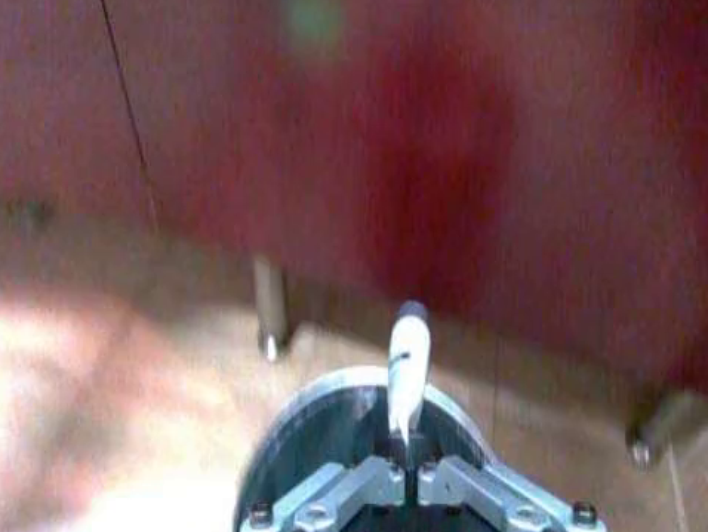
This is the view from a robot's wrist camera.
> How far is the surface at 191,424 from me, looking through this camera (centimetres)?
~72 centimeters.
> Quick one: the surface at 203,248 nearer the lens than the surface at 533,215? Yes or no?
No.
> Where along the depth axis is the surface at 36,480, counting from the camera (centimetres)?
~66 centimeters.
